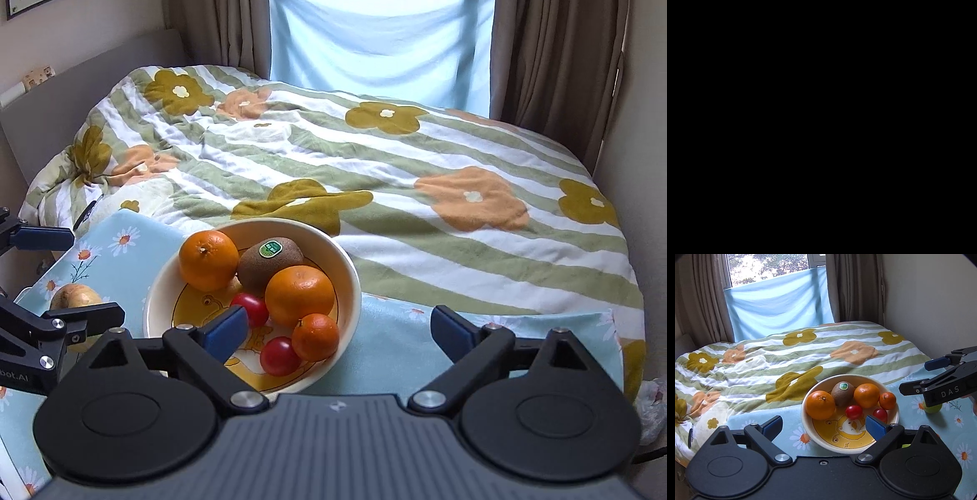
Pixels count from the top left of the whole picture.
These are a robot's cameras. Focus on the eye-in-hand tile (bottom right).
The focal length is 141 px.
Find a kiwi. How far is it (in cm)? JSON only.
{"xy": [842, 393], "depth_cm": 29.7}
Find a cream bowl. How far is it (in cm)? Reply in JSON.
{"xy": [805, 418], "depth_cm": 26.7}
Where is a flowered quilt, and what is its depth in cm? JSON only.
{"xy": [787, 359], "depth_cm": 84.7}
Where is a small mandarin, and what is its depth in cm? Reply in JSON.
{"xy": [887, 398], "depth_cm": 25.7}
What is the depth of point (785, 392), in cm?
61.6
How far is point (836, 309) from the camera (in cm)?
129.0
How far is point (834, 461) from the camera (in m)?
0.061
